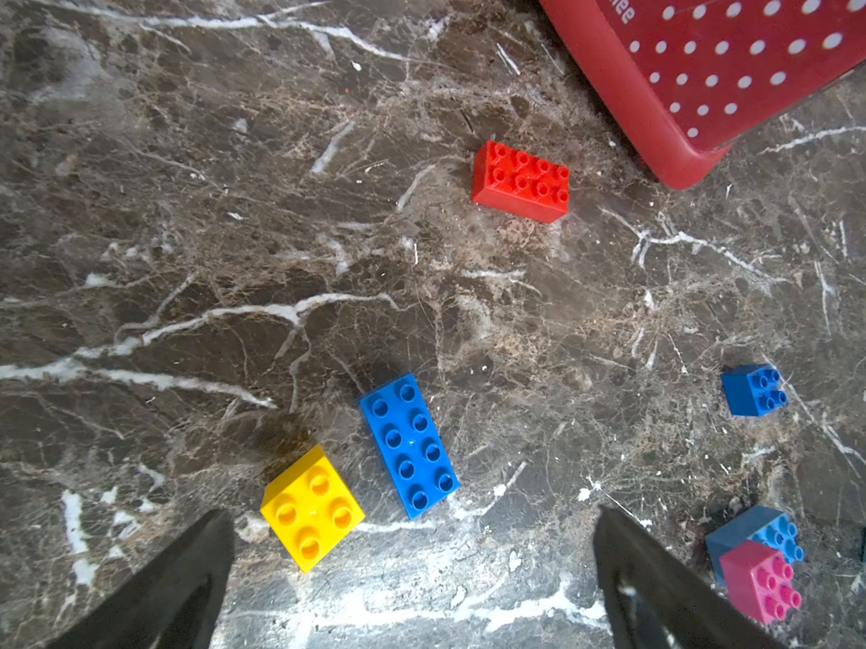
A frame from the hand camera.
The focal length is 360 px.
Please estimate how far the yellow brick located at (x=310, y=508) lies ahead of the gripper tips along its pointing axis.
42 millimeters.
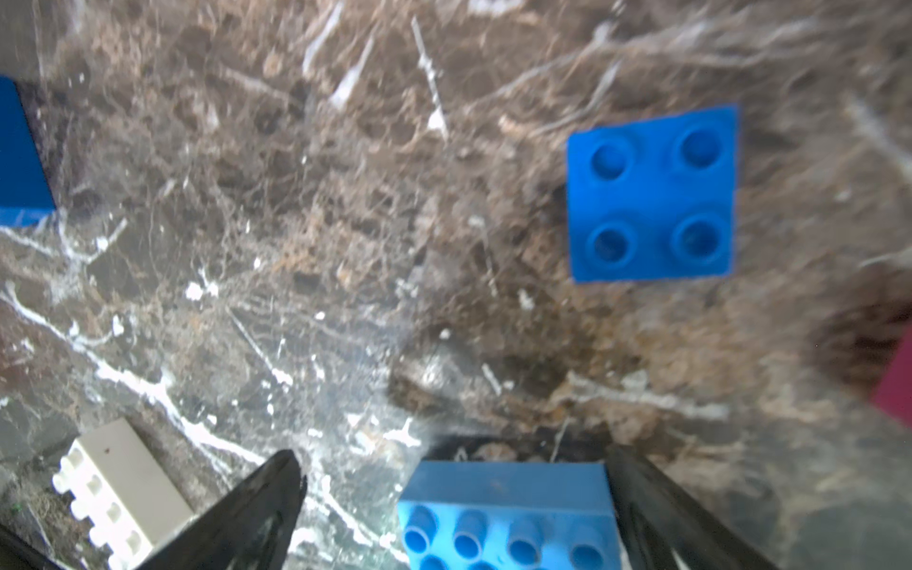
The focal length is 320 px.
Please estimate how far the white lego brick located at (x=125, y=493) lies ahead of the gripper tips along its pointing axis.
33 millimeters.
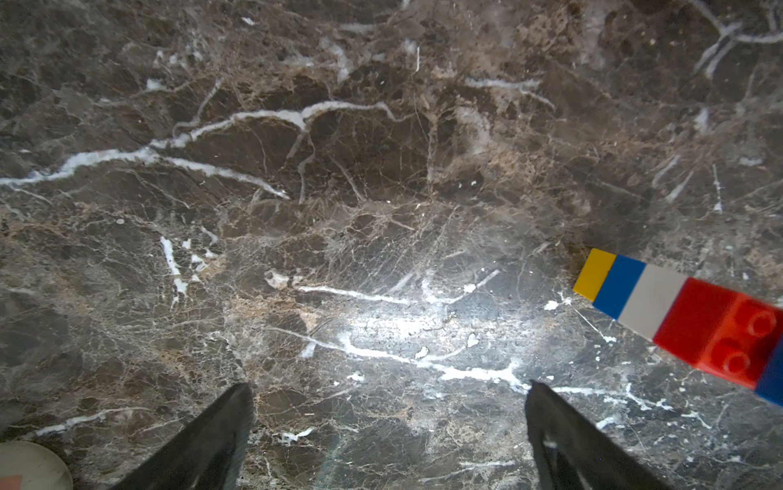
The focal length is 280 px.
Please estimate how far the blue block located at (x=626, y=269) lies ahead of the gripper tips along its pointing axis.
68 millimeters.
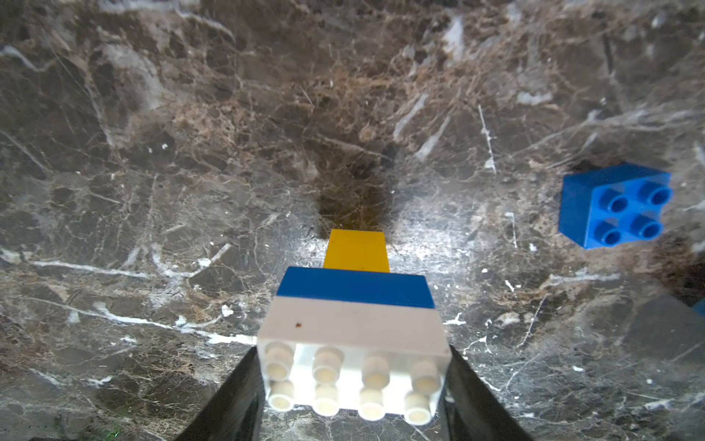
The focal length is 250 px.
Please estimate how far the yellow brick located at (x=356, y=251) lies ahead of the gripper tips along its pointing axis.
49 millimeters.
